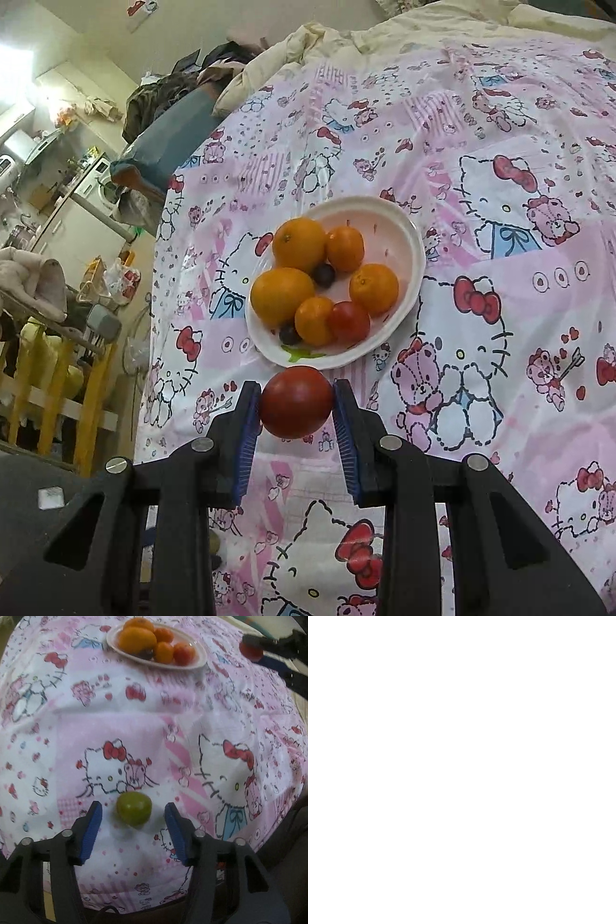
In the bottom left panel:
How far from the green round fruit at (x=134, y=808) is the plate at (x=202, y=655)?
around 30.3 centimeters

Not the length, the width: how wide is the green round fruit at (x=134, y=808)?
around 3.1 centimeters

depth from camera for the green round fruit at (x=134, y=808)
around 11.4 centimeters

